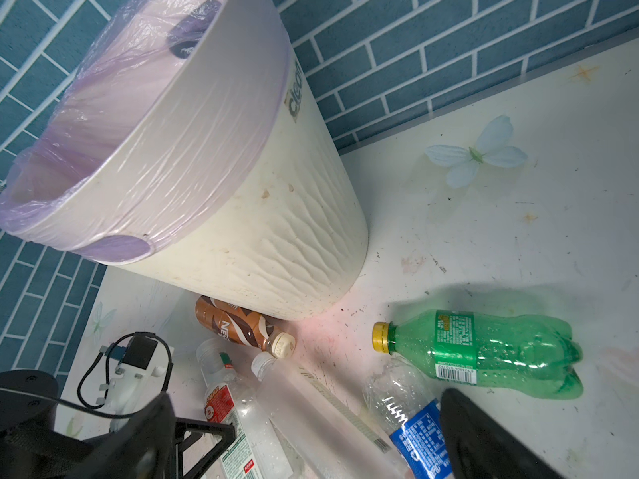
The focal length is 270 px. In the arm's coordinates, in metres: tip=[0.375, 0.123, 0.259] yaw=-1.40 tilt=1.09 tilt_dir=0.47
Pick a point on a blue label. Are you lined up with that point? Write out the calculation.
Blue label: pixel (417, 440)
Spot straight below the gripper: (409, 416)
Gap right in the picture ≈ 0.004 m
Gap up in the picture ≈ -0.016 m
Picture right, in the arm's axes = (cos(yaw), sin(yaw)) = (cos(-1.40), sin(-1.40)) = (0.170, -0.985)
Picture up, in the arm's axes = (-sin(yaw), cos(yaw)) = (0.985, 0.170)
Move = gap right * picture right + gap up * picture up = 0.004 * (0.170, -0.985) + (-0.016) * (0.985, 0.170) = (-0.015, -0.007) m
Target = tip + move = (0.375, 0.123) + (-0.015, -0.007) = (0.360, 0.116) m
Length of the move = sqrt((-0.015)^2 + (-0.007)^2) = 0.017 m
Lined up (within 0.02 m)? 0.017 < 0.02, so yes
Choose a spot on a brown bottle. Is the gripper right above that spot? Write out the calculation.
Brown bottle: pixel (245, 326)
Spot straight below the gripper: (409, 416)
Gap right in the picture ≈ -0.202 m
Gap up in the picture ≈ 0.107 m
Picture right, in the arm's axes = (cos(yaw), sin(yaw)) = (cos(-1.40), sin(-1.40)) = (0.170, -0.985)
Picture up, in the arm's axes = (-sin(yaw), cos(yaw)) = (0.985, 0.170)
Move = gap right * picture right + gap up * picture up = -0.202 * (0.170, -0.985) + 0.107 * (0.985, 0.170) = (0.071, 0.217) m
Target = tip + move = (0.375, 0.123) + (0.071, 0.217) = (0.446, 0.340) m
Length of the move = sqrt(0.071^2 + 0.217^2) = 0.228 m
Lined up (within 0.02 m)? 0.228 >= 0.02, so no
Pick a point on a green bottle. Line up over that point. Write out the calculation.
Green bottle: pixel (521, 353)
Spot straight below the gripper: (409, 416)
Gap right in the picture ≈ 0.096 m
Gap up in the picture ≈ 0.039 m
Picture right, in the arm's axes = (cos(yaw), sin(yaw)) = (cos(-1.40), sin(-1.40)) = (0.170, -0.985)
Picture up, in the arm's axes = (-sin(yaw), cos(yaw)) = (0.985, 0.170)
Move = gap right * picture right + gap up * picture up = 0.096 * (0.170, -0.985) + 0.039 * (0.985, 0.170) = (0.055, -0.088) m
Target = tip + move = (0.375, 0.123) + (0.055, -0.088) = (0.430, 0.035) m
Length of the move = sqrt(0.055^2 + (-0.088)^2) = 0.104 m
Lined up before the move (within 0.02 m)? 0.104 >= 0.02, so no
